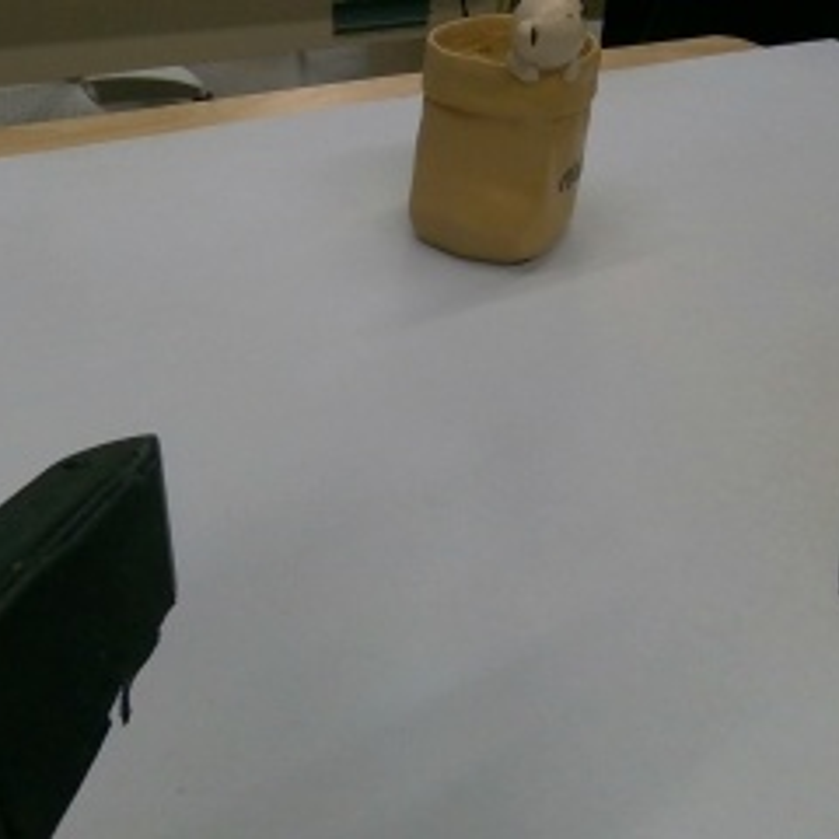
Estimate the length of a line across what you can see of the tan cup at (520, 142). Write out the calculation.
True size ≈ 6.5 cm
Edges: (419, 124), (581, 153)
Size in pixels = √((581 − 419)² + (153 − 124)²) = 165 px
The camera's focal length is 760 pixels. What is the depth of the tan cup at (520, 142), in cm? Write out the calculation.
Depth = focal length × true size ÷ size in pixels = 760 × 6.5 ÷ 165 = 29.9 cm
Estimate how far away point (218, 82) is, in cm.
173.0
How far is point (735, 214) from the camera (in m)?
0.364
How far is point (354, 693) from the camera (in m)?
0.173
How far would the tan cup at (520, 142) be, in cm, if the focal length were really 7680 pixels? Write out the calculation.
Depth = focal length × true size ÷ size in pixels = 7680 × 6.5 ÷ 165 = 302.5 cm
